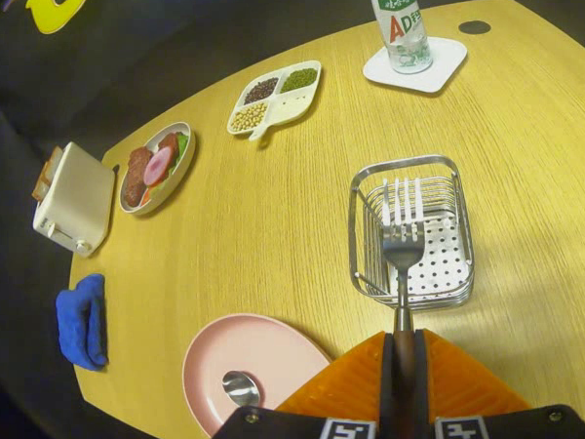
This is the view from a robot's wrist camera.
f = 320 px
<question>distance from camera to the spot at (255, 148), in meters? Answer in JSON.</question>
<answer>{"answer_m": 0.449}</answer>
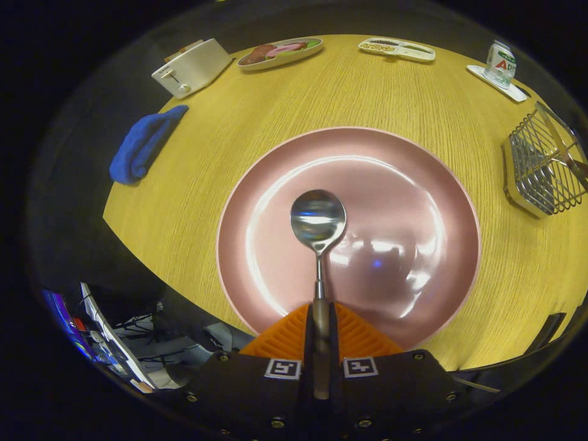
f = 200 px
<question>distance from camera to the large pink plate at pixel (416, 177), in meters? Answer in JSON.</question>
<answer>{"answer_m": 0.125}</answer>
